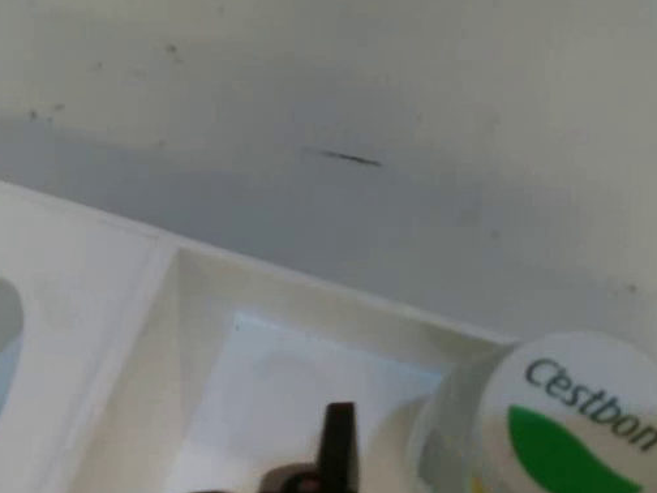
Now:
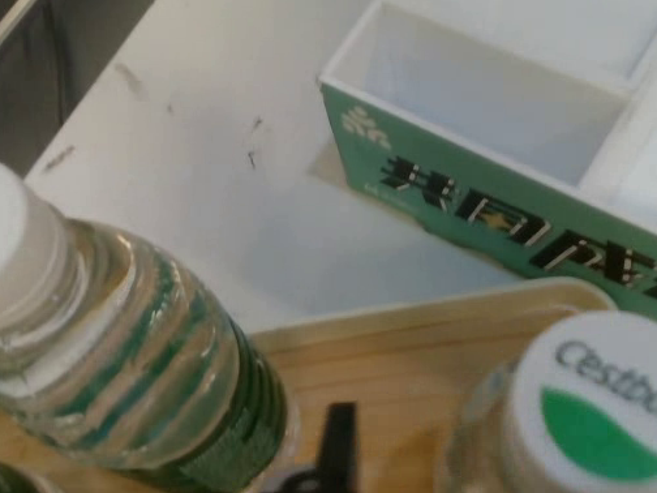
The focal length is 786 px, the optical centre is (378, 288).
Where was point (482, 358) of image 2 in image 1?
out of view
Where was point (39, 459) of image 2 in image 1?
out of view
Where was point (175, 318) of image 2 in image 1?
out of view
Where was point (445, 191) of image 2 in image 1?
out of view
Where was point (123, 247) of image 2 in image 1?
out of view
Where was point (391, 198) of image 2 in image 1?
out of view
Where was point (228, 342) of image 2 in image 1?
out of view
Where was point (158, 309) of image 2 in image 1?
out of view
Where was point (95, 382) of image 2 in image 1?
out of view
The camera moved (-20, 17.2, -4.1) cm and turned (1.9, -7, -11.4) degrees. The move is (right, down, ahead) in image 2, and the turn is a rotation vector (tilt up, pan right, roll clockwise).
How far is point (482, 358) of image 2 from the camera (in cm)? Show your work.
In image 1: out of view, so can't triangulate
Estimated depth ~ 32.6 cm
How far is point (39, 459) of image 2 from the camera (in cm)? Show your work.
In image 1: out of view, so can't triangulate
Estimated depth ~ 33.6 cm
